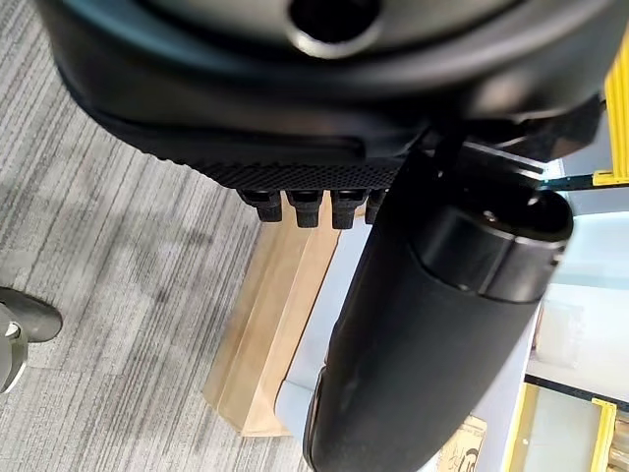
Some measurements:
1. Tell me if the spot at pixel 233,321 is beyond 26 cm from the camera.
Yes
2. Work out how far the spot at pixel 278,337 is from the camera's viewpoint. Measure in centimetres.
55.5 cm
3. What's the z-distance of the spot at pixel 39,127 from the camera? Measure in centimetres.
44.8 cm
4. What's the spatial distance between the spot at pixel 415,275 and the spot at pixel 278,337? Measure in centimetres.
53.0 cm
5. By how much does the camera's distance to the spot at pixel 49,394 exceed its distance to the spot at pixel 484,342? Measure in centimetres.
41.7 cm
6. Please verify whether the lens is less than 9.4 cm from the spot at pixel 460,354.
Yes
